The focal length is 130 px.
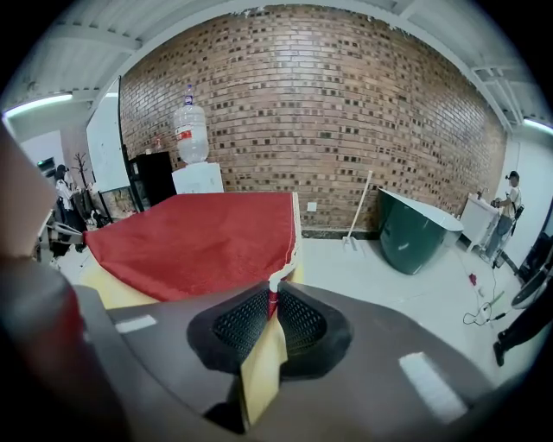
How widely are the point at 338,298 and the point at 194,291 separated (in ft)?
0.693

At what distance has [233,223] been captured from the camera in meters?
0.349

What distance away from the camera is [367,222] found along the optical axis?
4.227ft

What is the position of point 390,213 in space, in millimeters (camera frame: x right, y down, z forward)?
(1000, -32, 903)

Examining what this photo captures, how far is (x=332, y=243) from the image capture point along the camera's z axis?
1364 millimetres

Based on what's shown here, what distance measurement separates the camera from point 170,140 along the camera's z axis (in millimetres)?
1065

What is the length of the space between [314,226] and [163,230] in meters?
1.328

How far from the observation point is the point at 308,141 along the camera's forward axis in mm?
989

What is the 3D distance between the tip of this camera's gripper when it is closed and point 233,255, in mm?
159

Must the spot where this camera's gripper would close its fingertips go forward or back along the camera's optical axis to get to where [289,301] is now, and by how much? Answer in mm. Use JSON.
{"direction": "back", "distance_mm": 20}

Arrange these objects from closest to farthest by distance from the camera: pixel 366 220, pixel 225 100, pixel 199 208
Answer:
pixel 199 208 < pixel 225 100 < pixel 366 220

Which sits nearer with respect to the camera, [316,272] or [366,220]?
[316,272]

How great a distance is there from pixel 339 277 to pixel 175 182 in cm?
155.5

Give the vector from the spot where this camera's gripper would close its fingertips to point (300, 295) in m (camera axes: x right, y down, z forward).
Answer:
(0.025, 0.001, -0.025)

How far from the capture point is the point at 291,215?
38.4 centimetres

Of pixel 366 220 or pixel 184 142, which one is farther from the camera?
pixel 366 220

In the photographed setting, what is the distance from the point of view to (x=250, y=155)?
110.5 centimetres

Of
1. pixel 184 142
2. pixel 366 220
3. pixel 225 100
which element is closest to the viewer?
pixel 184 142

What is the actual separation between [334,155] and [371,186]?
1.615 ft

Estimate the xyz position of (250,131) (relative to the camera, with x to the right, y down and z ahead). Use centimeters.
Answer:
(-20.7, -73.9, 99.9)

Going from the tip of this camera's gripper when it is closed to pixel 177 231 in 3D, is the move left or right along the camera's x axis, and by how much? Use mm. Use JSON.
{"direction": "left", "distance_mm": 257}

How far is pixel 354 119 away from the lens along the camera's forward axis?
2.747 feet

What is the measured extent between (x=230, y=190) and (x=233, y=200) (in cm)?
88.8

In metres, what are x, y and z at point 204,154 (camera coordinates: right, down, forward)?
(-0.557, -0.499, 0.915)

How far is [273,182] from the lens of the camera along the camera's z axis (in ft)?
3.961

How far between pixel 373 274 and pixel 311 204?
0.889 meters

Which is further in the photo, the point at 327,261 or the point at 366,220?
the point at 366,220
